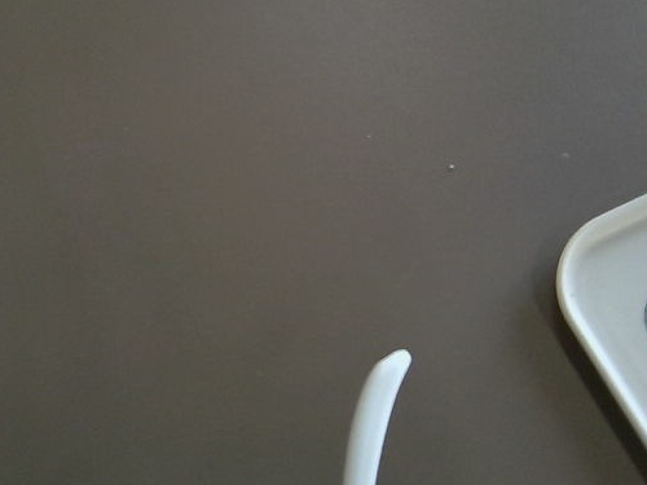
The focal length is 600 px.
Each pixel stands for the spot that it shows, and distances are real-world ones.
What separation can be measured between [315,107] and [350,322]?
0.112 meters

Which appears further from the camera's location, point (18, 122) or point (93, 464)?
point (18, 122)

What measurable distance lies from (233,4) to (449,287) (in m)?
0.196

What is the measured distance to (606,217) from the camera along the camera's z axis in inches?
10.19

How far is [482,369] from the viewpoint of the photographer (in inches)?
10.22

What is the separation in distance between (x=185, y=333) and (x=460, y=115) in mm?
169

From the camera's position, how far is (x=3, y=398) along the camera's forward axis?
28.2 centimetres

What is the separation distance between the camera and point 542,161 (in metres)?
0.283

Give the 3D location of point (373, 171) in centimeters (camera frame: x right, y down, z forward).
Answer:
(2.4, -3.5, 29.1)

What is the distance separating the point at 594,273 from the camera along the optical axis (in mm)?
261

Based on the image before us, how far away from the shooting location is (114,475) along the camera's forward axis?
26.6 centimetres

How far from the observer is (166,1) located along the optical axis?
336 millimetres

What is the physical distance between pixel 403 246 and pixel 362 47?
0.110 metres

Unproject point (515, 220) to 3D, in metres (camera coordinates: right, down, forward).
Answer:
(0.087, -0.010, 0.276)

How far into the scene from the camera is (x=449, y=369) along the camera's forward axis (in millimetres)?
261

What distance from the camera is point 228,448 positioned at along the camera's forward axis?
0.263 metres

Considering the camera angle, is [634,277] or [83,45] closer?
[634,277]

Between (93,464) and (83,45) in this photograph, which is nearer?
(93,464)

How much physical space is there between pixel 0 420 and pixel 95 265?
3.31 inches

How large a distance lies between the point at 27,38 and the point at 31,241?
0.418 ft

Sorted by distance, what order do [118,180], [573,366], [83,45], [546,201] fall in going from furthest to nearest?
[83,45] > [118,180] > [546,201] > [573,366]

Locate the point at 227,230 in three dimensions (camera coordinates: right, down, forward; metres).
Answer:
(-0.047, -0.006, 0.292)

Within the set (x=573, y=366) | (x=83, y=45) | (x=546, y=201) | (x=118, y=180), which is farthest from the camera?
(x=83, y=45)
